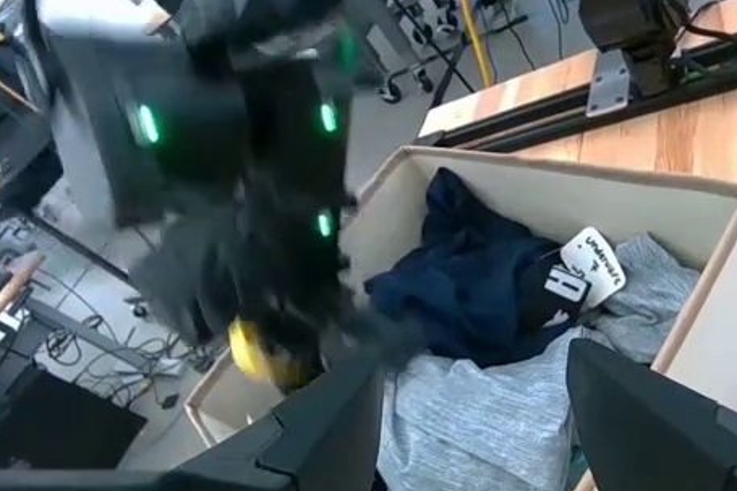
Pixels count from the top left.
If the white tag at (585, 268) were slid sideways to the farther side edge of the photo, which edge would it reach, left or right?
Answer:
left
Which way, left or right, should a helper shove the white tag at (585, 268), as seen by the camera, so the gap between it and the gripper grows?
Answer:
right
